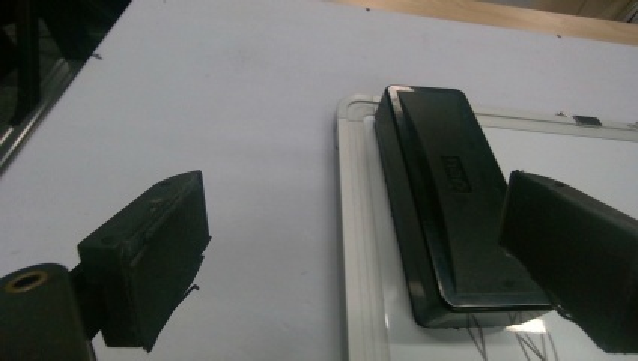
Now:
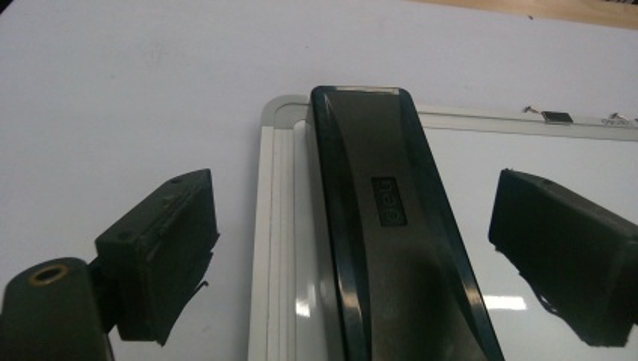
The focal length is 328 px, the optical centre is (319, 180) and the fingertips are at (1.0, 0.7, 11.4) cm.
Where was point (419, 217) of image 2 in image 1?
[481, 186]
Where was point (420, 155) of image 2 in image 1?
[478, 141]
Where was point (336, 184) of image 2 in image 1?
[414, 159]
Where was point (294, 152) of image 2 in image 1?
[365, 141]
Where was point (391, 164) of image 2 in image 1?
[455, 147]
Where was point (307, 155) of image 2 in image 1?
[376, 143]
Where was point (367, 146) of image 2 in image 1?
[435, 132]
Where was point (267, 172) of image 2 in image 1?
[345, 155]
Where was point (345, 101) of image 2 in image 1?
[413, 97]
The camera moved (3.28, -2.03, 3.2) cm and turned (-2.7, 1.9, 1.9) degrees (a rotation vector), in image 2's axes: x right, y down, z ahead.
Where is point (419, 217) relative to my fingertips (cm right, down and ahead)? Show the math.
In image 1: (481, 186)
Lens distortion: small
Without the rotation = (481, 186) rotated by (2.7, -1.9, -1.9) degrees = (468, 165)
Shift in y = 165 - 217 = -52 px
Pixels from centre = 165 - 180 = -15 px
Depth = (focal length * move down - pixels from centre * move ahead) / shift = (328 * (-2.03) - (-15) * 3.2) / (-52) = (-665.84 - (-48)) / (-52) = -617.84 / (-52) = 11.9 cm
Right of the camera = (x - centre x) * depth / focal length = (419 - 319) * 11.9 / 328 = 3.6 cm
Down from the camera = (y - centre y) * depth / focal length = (217 - 180) * 11.9 / 328 = 1.3 cm
Offset = (right, down, depth) - fingertips = (3.6, 1.3, 11.9) - (1.0, 0.7, 11.4) = (2.6, 0.6, 0.5) cm
Is that point where the fingertips would close? maybe
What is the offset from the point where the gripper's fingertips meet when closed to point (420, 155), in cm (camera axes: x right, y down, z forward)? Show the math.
In image 1: (478, 141)
Lens distortion: small
Without the rotation = (478, 141) rotated by (2.7, -1.9, -1.9) degrees = (464, 121)
Shift in x = 464 - 420 = 44 px
Pixels from centre = 464 - 319 = 145 px
Depth = (focal length * move right - pixels from centre * move ahead) / shift = (328 * 3.28 - 145 * 3.2) / 44 = (1075.84 - 464) / 44 = 611.84 / 44 = 13.9 cm
Right of the camera = (x - centre x) * depth / focal length = (420 - 319) * 13.9 / 328 = 4.3 cm
Down from the camera = (y - centre y) * depth / focal length = (155 - 180) * 13.9 / 328 = -1.1 cm
Offset = (right, down, depth) - fingertips = (4.3, -1.1, 13.9) - (1.0, 0.7, 11.4) = (3.3, -1.8, 2.5) cm
Is that point where the fingertips would close? no
